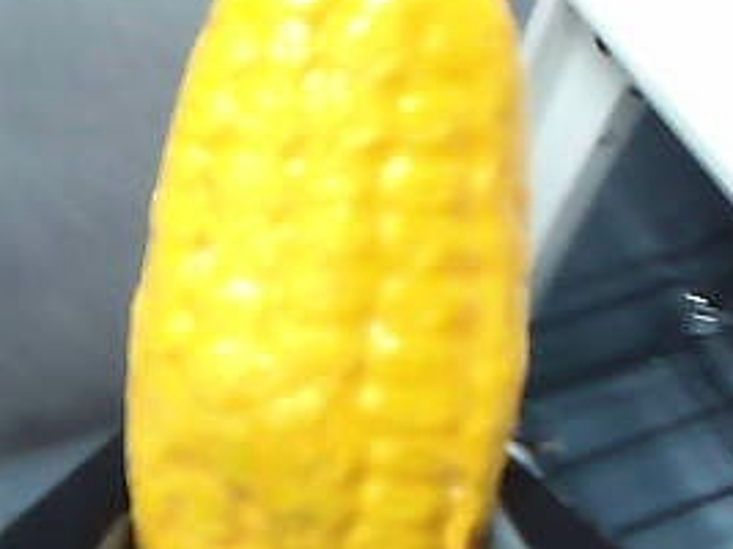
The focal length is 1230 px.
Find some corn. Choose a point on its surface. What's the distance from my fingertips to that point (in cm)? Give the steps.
Where the fingertips would meet: at (303, 456), depth ≈ 13.4 cm
Corn: at (328, 319), depth ≈ 9.5 cm
Ahead = object depth - fingertip depth = 9.5 - 13.4 = -3.9 cm
Right of the fingertips ≈ 0.2 cm
Down from the fingertips ≈ -1.8 cm
Total distance = sqrt(ahead^2 + right^2 + down^2) = sqrt((-3.9)^2 + 0.2^2 + (-1.8)^2) = 4.3 cm
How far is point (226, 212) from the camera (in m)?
0.098
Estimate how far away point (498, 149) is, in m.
0.100
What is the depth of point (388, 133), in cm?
9.5
